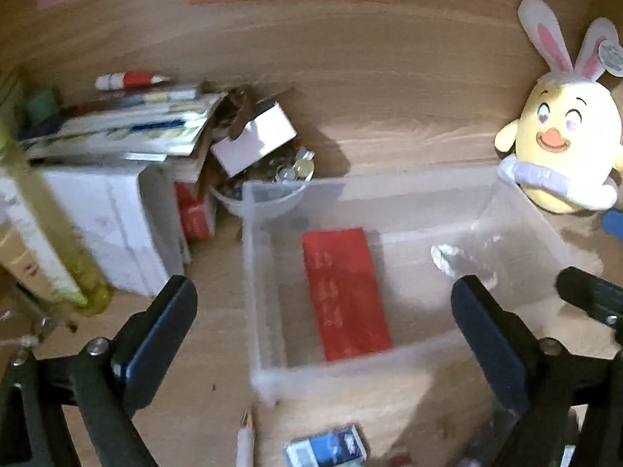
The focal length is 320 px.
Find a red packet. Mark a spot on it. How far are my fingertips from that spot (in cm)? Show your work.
Where the fingertips would meet: pixel (323, 272), depth ≈ 13.1 cm
Red packet: pixel (345, 295), depth ≈ 25.0 cm
Ahead = object depth − fingertip depth = 25.0 − 13.1 = 11.9 cm
Right of the fingertips ≈ 1.8 cm
Down from the fingertips ≈ 5.1 cm
Straight-line distance = √(ahead² + right² + down²) = √(11.9² + 1.8² + 5.1²) = 13.1 cm
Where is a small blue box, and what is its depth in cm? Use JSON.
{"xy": [327, 449], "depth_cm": 16.1}
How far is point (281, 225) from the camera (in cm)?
29.5
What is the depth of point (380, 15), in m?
0.298
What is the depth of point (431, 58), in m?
0.337
